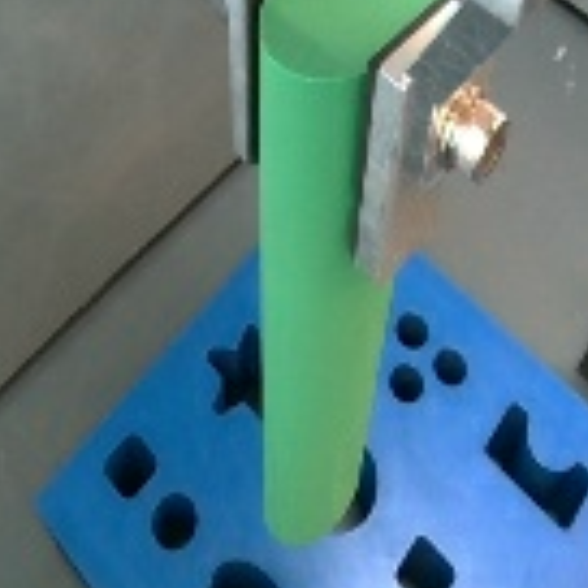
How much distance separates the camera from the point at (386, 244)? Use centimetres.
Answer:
The camera is 13.3 centimeters from the point at (386, 244).
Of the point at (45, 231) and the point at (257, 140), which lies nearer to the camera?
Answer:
That's the point at (257, 140).
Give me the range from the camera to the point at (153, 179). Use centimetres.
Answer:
I'd estimate 46.0 centimeters.
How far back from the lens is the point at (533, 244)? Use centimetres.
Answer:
47.8 centimeters from the camera.
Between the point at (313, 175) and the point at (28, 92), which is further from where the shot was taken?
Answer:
The point at (28, 92) is further.
